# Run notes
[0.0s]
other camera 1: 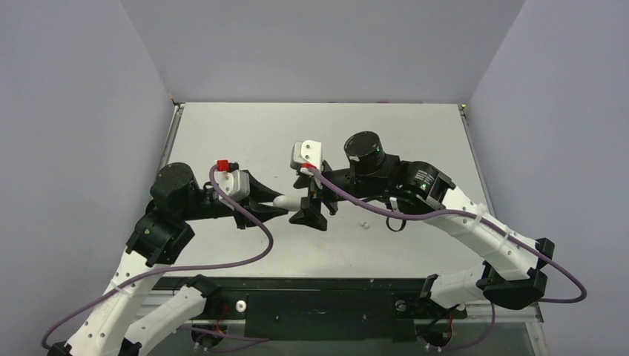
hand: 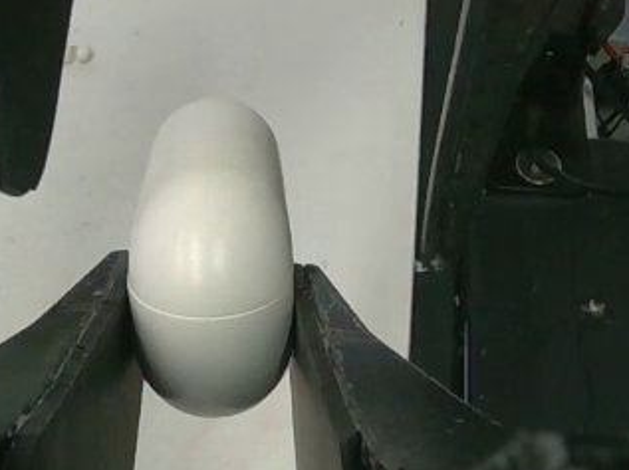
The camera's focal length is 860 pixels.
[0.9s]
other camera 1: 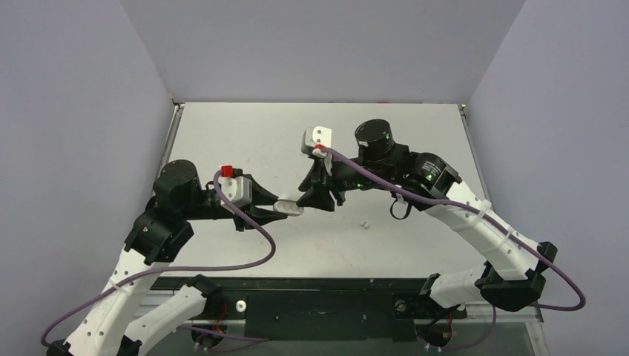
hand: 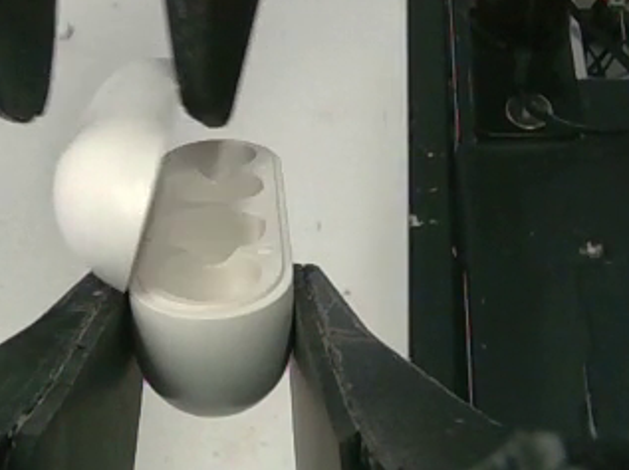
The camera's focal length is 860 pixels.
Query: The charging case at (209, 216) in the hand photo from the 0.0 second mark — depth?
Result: Estimated at 11.9 centimeters.
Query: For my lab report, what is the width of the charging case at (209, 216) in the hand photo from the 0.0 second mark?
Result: Probably around 2.3 centimeters.
